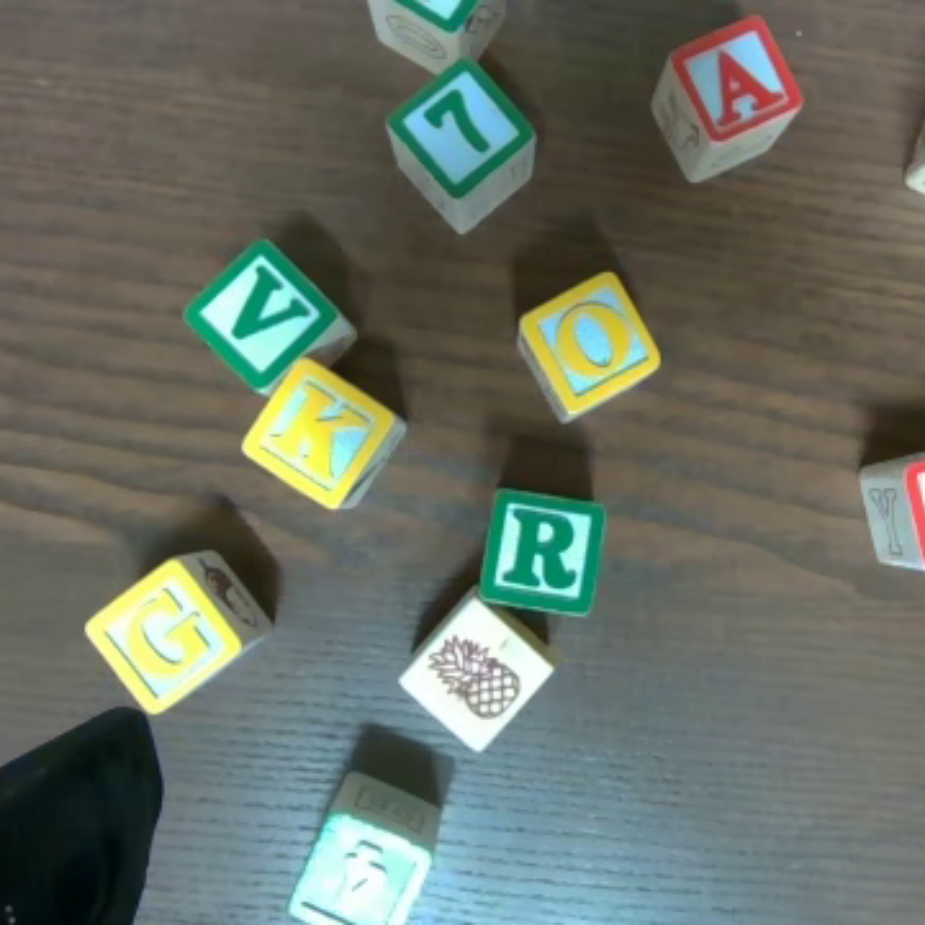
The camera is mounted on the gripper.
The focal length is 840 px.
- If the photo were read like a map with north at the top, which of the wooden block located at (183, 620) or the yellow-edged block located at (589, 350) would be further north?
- the yellow-edged block
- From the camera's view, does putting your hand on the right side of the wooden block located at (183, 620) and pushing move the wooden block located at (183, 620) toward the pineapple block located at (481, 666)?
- no
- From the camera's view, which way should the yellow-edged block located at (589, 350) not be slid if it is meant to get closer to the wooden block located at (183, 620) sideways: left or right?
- right
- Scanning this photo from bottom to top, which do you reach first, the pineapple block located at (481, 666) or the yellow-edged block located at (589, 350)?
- the pineapple block
